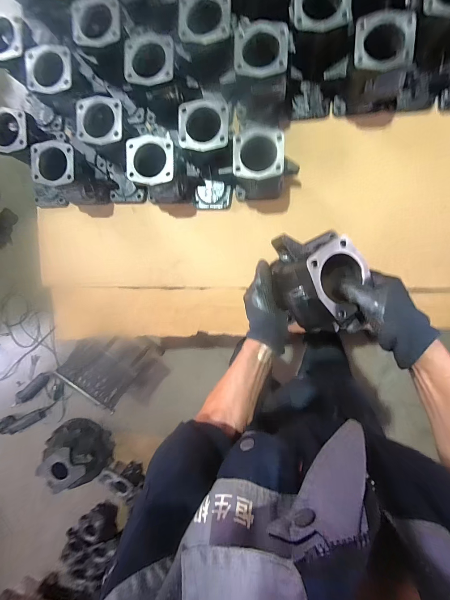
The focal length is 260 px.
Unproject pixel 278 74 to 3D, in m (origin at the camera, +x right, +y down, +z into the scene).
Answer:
(0.105, -0.441, 0.505)

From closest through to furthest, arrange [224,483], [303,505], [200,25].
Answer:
[303,505], [224,483], [200,25]

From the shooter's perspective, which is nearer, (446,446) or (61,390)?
(446,446)

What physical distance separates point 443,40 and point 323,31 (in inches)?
9.58

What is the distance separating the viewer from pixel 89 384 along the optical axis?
45.22 inches

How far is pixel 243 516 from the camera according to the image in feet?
0.68

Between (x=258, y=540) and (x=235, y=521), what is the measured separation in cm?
2.0

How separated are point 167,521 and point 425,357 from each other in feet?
1.07

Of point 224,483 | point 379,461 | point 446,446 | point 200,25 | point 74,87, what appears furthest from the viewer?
point 74,87

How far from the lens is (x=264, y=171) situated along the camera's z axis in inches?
20.30

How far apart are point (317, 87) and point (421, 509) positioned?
0.75 metres

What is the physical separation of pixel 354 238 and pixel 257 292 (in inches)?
14.45

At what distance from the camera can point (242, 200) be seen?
2.126 feet

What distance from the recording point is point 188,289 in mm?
696

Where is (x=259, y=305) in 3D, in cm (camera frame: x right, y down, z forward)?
(5.4, 0.8, 41.1)

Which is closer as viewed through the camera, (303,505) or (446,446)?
(303,505)

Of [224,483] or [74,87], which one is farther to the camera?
[74,87]

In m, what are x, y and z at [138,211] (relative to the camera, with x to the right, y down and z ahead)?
(-0.231, -0.236, 0.691)

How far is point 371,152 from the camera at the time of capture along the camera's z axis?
62.2 centimetres

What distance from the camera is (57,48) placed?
0.54 meters

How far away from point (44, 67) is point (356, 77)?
2.157ft

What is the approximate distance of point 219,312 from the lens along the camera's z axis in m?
0.69

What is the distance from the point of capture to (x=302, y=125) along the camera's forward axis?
0.61m
